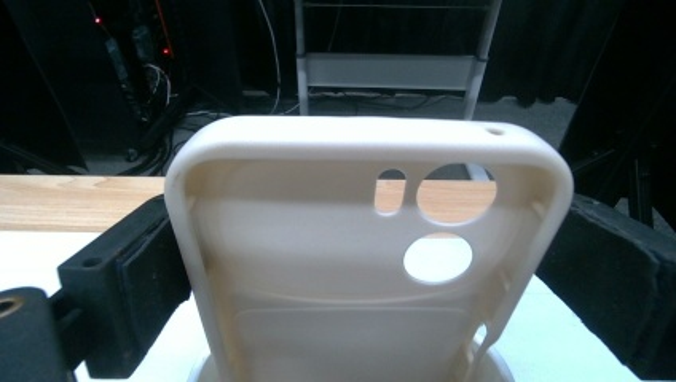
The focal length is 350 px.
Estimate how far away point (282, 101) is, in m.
1.71
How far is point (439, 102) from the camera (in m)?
2.01
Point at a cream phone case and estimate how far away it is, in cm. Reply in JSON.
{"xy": [365, 239], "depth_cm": 7.9}
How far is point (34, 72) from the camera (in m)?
1.07
